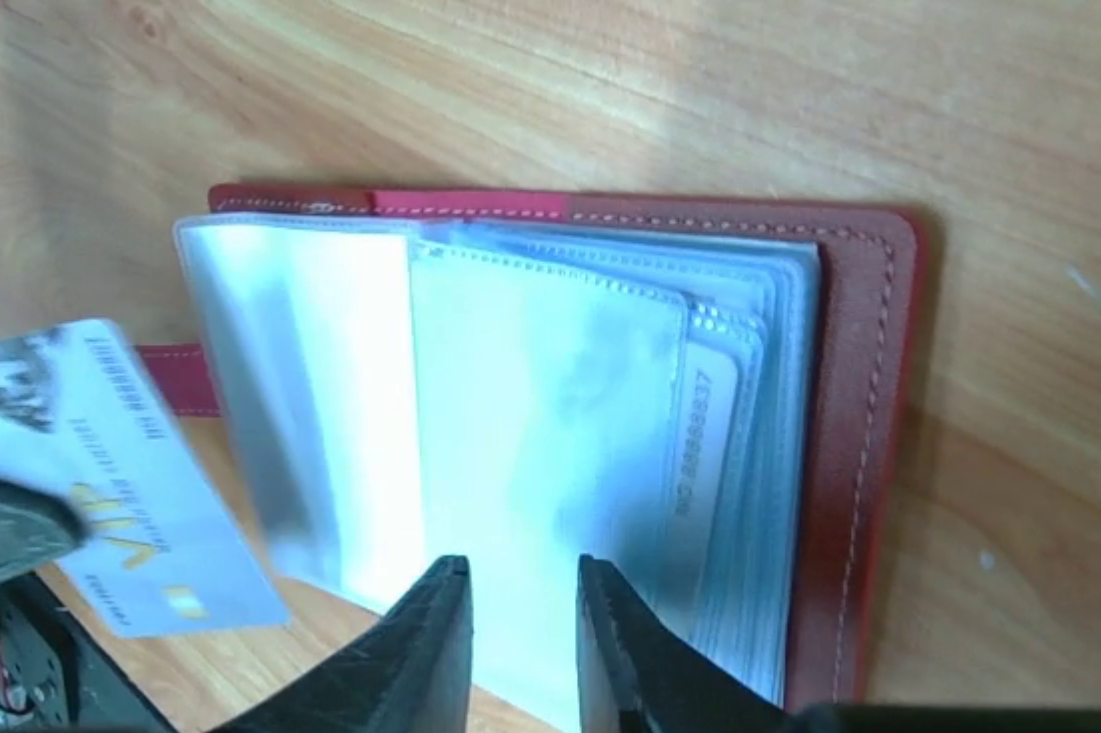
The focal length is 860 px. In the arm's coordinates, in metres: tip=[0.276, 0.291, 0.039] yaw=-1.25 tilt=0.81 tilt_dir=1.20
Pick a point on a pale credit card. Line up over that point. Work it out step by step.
Pale credit card: at (46, 404)
Going straight down, the gripper lands at: (548, 542)
Error right in the picture ≈ -0.102 m
Error up in the picture ≈ 0.018 m
Picture right, in the arm's axes = (cos(yaw), sin(yaw)) = (cos(-1.25), sin(-1.25)) = (0.315, -0.949)
Picture up, in the arm's axes = (-sin(yaw), cos(yaw)) = (0.949, 0.315)
Move = error right · picture right + error up · picture up = -0.102 · (0.315, -0.949) + 0.018 · (0.949, 0.315) = (-0.015, 0.102) m
Goal = tip + move = (0.276, 0.291) + (-0.015, 0.102) = (0.261, 0.393) m
Length of the move = √((-0.015)² + 0.102²) = 0.103 m
Lined up before the move (within 0.02 m)? 0.103 ≥ 0.02, so no
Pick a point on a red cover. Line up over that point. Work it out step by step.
Red cover: at (864, 238)
Going straight down, the gripper lands at: (548, 542)
Error right in the picture ≈ 0.048 m
Error up in the picture ≈ 0.059 m
Picture right, in the arm's axes = (cos(yaw), sin(yaw)) = (cos(-1.25), sin(-1.25)) = (0.315, -0.949)
Picture up, in the arm's axes = (-sin(yaw), cos(yaw)) = (0.949, 0.315)
Move = error right · picture right + error up · picture up = 0.048 · (0.315, -0.949) + 0.059 · (0.949, 0.315) = (0.071, -0.027) m
Goal = tip + move = (0.276, 0.291) + (0.071, -0.027) = (0.347, 0.264) m
Length of the move = √(0.071² + (-0.027)²) = 0.076 m
Lined up before the move (within 0.02 m)? 0.076 ≥ 0.02, so no
